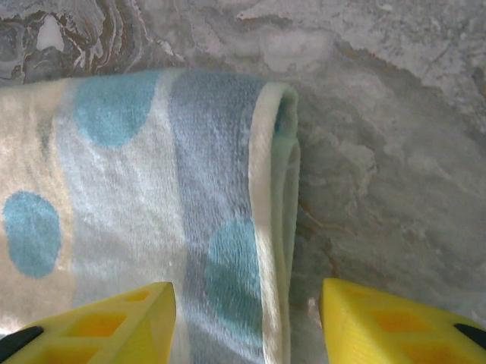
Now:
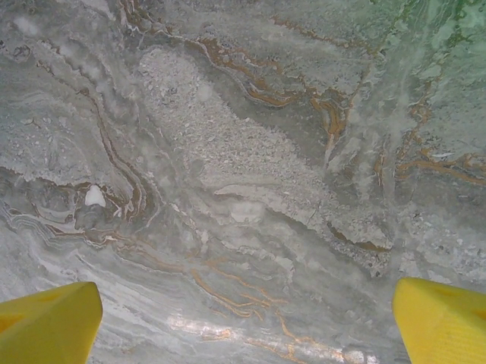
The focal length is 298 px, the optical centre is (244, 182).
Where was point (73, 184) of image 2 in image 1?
[22, 16]
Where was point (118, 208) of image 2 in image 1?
[80, 53]
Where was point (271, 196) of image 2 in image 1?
[351, 17]
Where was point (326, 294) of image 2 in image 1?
[439, 225]
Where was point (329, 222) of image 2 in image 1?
[478, 71]
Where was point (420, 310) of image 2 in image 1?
on the gripper
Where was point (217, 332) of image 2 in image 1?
hidden
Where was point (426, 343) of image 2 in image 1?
on the gripper
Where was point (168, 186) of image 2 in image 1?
[158, 10]
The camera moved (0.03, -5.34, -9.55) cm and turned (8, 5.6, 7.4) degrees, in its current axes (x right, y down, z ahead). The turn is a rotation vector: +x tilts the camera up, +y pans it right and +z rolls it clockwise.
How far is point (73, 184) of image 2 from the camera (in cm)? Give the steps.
Same point in image 1: (22, 16)
Lens distortion: small
With the camera's turn undone = (22, 16) rotated by (-8, -5.6, -7.4) degrees = (-29, 87)
Parallax in x = -29 - 73 = -102 px
Pixels from centre = -29 - 244 = -273 px
Depth = (focal length × move right - pixels from centre × move ahead) / parallax = (298 × 0.03 - (-273) × (-9.55)) / (-102) = (8.94 - 2607.15) / (-102) = -2598.21 / (-102) = 25.5 cm
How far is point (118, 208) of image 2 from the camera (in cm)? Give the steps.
Same point in image 1: (80, 53)
Lens distortion: small
With the camera's turn undone = (80, 53) rotated by (-8, -5.6, -7.4) degrees = (35, 117)
Parallax in y = 117 - 208 = -91 px
Pixels from centre = 117 - 182 = -65 px
Depth = (focal length × move down - pixels from centre × move ahead) / parallax = (298 × (-5.34) - (-65) × (-9.55)) / (-91) = (-1591.32 - 620.75) / (-91) = -2212.07 / (-91) = 24.3 cm
